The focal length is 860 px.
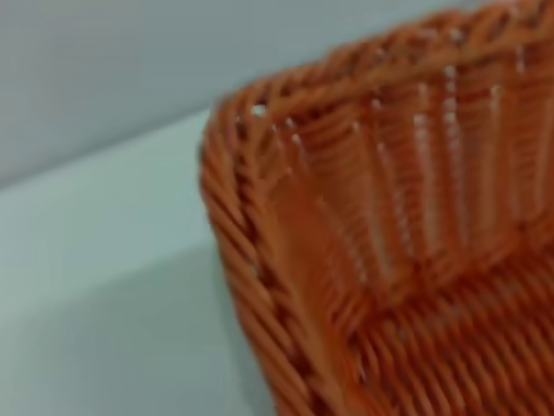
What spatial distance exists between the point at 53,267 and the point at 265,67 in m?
0.15

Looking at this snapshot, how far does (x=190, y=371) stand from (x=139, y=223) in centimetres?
8.0

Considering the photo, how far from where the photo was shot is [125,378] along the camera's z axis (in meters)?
0.34

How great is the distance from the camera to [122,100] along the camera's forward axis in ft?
1.34

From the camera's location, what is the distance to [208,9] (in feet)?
1.29

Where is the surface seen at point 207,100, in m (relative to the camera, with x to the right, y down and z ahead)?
(-0.035, -0.054, 0.435)

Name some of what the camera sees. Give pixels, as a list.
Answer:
- orange basket [445,318]

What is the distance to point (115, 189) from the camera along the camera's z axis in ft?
1.30

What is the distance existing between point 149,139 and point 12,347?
0.401 ft

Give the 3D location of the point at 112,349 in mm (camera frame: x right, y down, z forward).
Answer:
(-66, 57, 344)

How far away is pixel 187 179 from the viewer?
1.309 feet

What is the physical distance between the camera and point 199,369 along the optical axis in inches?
13.17

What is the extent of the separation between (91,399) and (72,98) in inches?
5.52

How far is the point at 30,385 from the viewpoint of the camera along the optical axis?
0.34m

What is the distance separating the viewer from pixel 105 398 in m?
0.33
